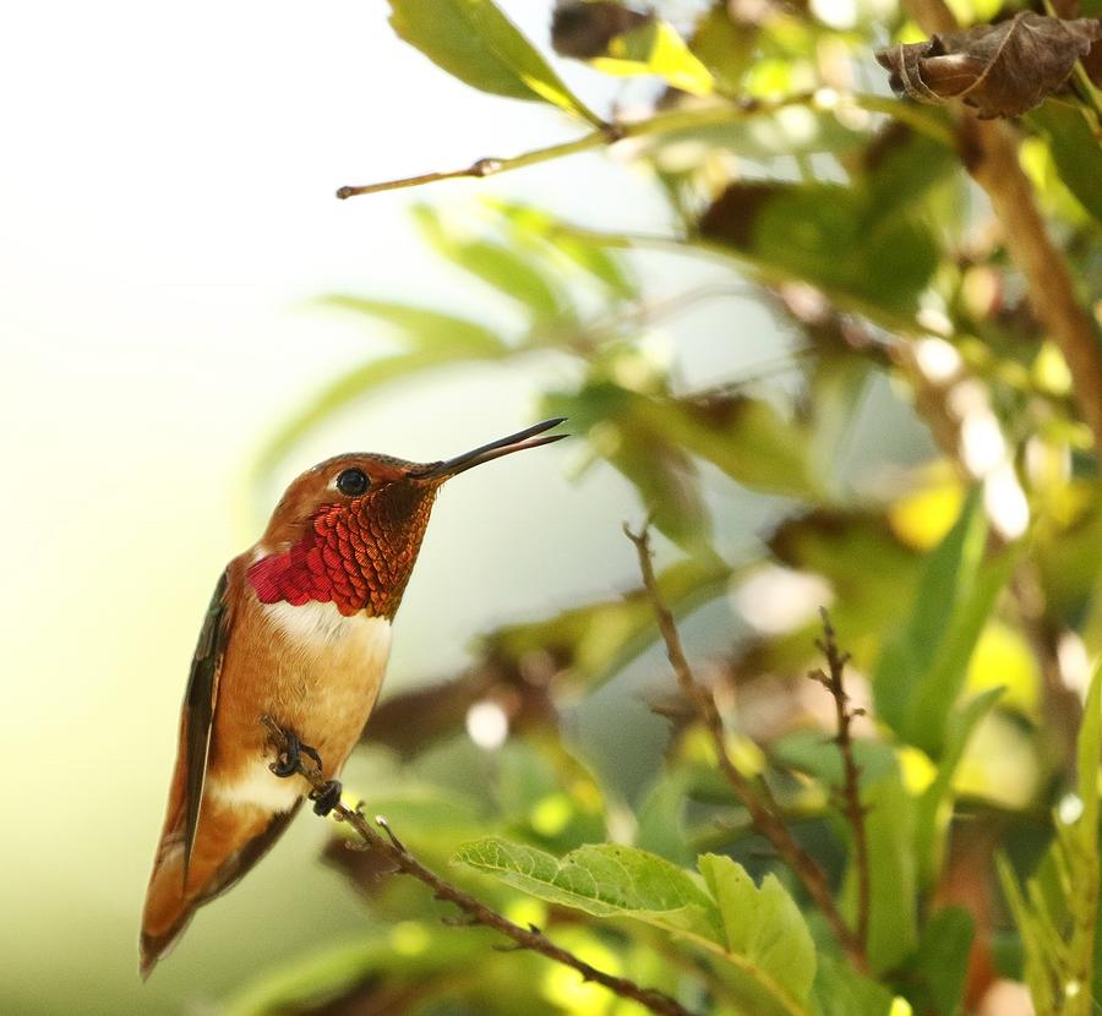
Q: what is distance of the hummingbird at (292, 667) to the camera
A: 27.6 centimetres.
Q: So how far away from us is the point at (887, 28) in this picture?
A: 39.3 centimetres.
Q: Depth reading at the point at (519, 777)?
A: 37.7 centimetres.
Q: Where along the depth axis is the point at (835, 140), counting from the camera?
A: 37.1 centimetres.
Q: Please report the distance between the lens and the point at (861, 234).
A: 37.5 centimetres.
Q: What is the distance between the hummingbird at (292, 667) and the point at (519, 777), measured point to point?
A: 10.7 centimetres.
